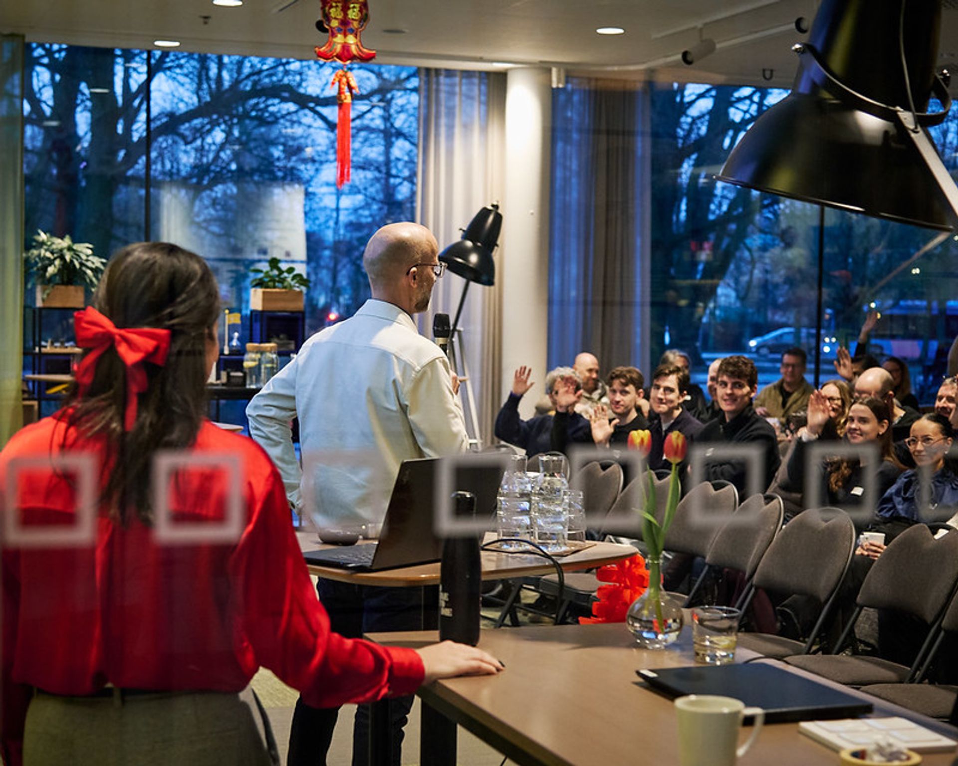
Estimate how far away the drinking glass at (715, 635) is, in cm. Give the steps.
Edge pixels: (715, 606), (715, 665)
Actual size ≈ 10.2 cm
Apparent size = 665 − 606 = 59 px
Focal length ≈ 1220 px
Distance = focal length × actual size ÷ apparent size = 1220 × 10.2 ÷ 59 = 210.9 cm
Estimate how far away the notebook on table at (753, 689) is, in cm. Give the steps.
Edge pixels: (655, 668), (853, 718)
Actual size ≈ 31.4 cm
Apparent size = √((853 − 655)² + (718 − 668)²) = 204 px
Distance = focal length × actual size ÷ apparent size = 1220 × 31.4 ÷ 204 = 187.8 cm
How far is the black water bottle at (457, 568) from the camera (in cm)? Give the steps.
Edge pixels: (462, 491), (459, 643)
Actual size ≈ 26.5 cm
Apparent size = √((462 − 459)² + (643 − 491)²) = 152 px
Distance = focal length × actual size ÷ apparent size = 1220 × 26.5 ÷ 152 = 212.7 cm
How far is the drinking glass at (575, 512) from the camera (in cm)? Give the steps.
Edge pixels: (574, 489), (576, 541)
Actual size ≈ 15.0 cm
Apparent size = √((576 − 574)² + (541 − 489)²) = 52 px
Distance = focal length × actual size ÷ apparent size = 1220 × 15.0 ÷ 52 = 351.9 cm
